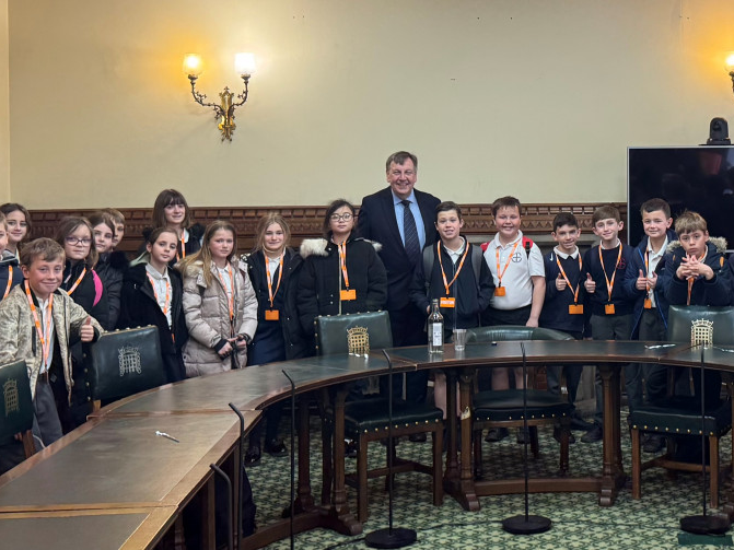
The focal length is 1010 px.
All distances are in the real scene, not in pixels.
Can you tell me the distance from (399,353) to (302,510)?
967mm

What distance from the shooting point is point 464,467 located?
5299 mm

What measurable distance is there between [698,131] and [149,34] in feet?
15.0

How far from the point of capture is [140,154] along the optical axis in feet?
27.0

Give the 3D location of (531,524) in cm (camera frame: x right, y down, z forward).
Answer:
(79, 120, 484)

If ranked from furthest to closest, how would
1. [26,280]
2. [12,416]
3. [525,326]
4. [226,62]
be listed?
[226,62] > [525,326] > [26,280] > [12,416]

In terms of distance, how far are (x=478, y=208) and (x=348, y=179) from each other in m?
1.10

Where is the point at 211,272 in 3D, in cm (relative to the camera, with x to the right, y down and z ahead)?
(-93, -1, 603)

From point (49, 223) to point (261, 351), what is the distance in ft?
9.02

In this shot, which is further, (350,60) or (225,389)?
(350,60)

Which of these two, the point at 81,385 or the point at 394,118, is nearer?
the point at 81,385

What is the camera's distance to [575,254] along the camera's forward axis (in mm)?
6768

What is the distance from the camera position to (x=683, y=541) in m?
4.56

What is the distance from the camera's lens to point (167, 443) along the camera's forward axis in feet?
11.0

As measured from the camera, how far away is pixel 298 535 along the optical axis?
484 centimetres

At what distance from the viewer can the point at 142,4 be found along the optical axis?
8.16m

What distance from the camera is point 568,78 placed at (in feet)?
27.2

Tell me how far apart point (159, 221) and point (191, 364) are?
105 cm

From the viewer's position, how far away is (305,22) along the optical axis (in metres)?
8.21

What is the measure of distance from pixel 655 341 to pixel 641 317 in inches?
33.0

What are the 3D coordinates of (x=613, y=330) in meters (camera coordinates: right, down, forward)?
(1.62, 0.37, 6.60)

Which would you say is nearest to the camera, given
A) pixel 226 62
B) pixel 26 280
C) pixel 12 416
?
pixel 12 416

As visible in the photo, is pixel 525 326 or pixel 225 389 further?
pixel 525 326
